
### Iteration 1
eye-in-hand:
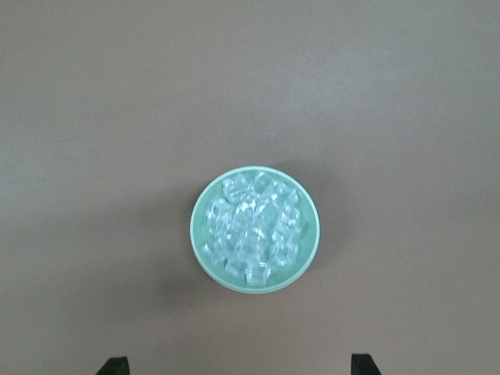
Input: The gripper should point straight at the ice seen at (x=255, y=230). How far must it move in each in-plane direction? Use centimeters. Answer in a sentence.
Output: To point right at the ice seen at (x=255, y=230), I need to shift 0.2 centimeters to the right and 2.6 centimeters up.
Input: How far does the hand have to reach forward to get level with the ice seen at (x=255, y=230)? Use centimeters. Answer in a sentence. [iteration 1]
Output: The ice seen at (x=255, y=230) lies ahead of the gripper tips, along the gripper axis, by 24.7 centimeters.

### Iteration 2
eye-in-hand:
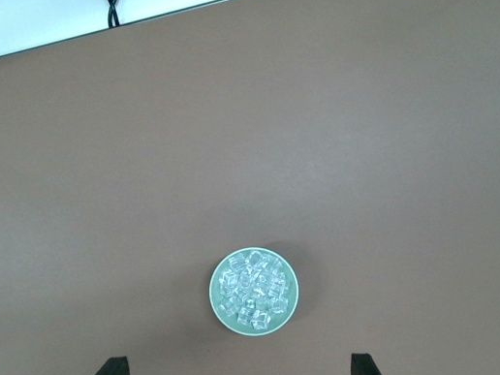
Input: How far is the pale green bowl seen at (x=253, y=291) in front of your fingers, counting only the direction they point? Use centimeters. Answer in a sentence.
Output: Counting only the direction the gripper points, the pale green bowl seen at (x=253, y=291) is ahead of the jaw tips by 41.0 centimeters.
